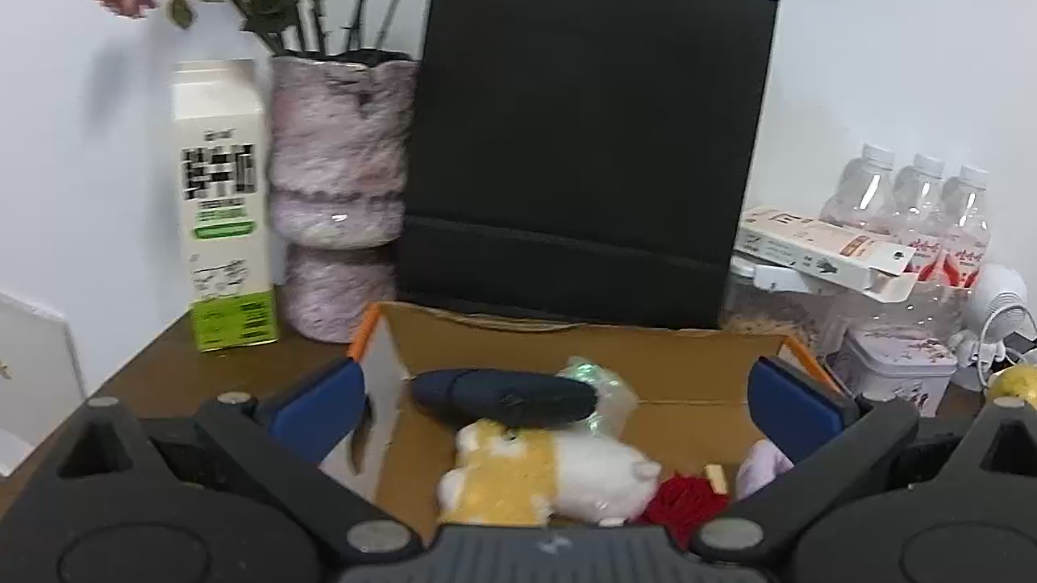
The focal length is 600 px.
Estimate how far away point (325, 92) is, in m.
0.420
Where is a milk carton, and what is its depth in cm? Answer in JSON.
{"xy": [221, 139], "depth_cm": 40.5}
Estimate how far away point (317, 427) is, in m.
0.115
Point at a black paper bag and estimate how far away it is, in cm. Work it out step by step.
Position in the image: (589, 110)
Endpoints: (412, 124), (747, 167)
Size in pixels = √((747 − 412)² + (167 − 124)²) = 338 px
Actual size ≈ 25.2 cm
Distance from the camera = focal length × actual size ÷ size in pixels = 600 × 25.2 ÷ 338 = 44.7 cm
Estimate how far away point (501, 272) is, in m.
0.467
